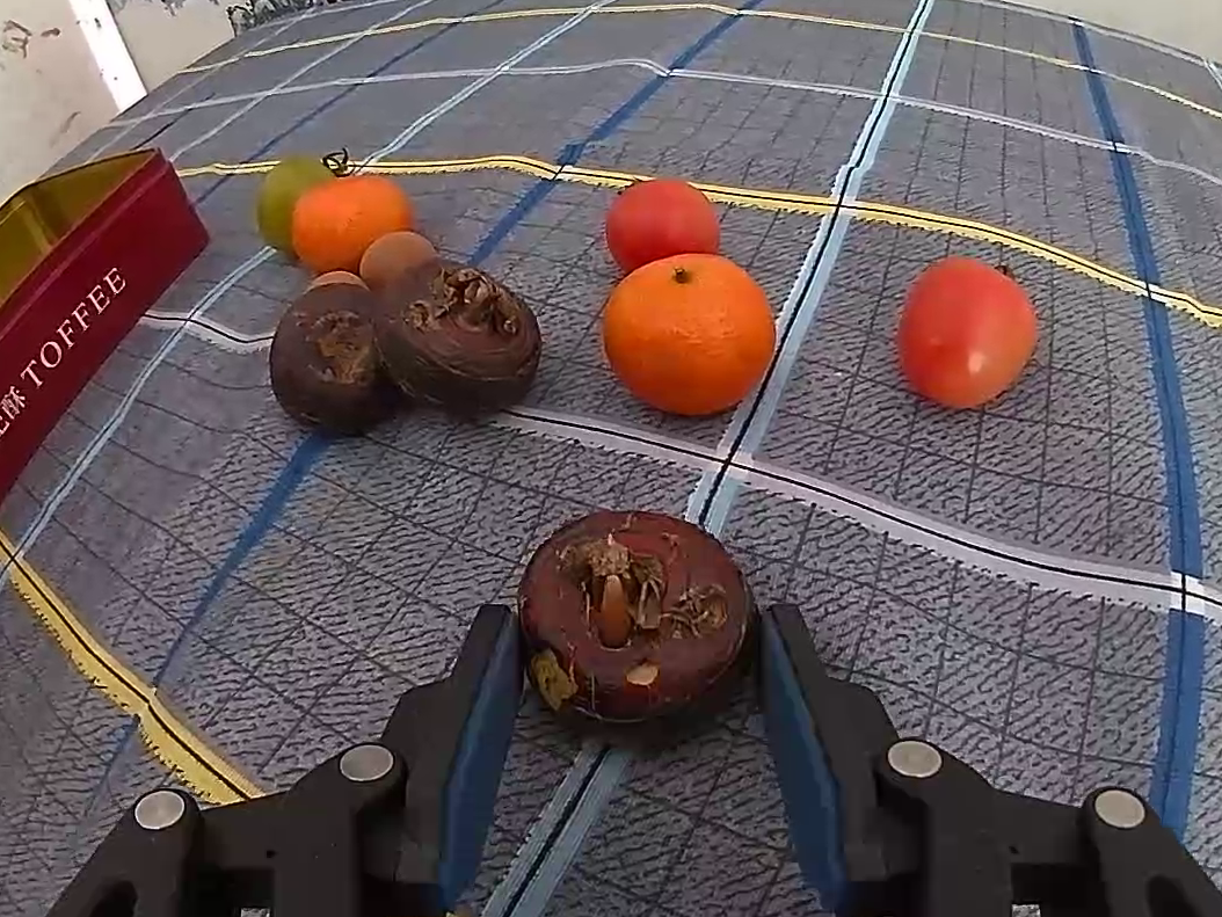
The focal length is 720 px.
The breadth of the dark brown round fruit at pixel [632, 601] is about 4 centimeters.
As the crow flies, the green fruit at pixel [291, 177] to the dark brown round fruit at pixel [632, 601] is 21 centimeters.
The green fruit at pixel [291, 177] and the dark brown round fruit at pixel [632, 601] differ in depth, and the closer of them is the dark brown round fruit.
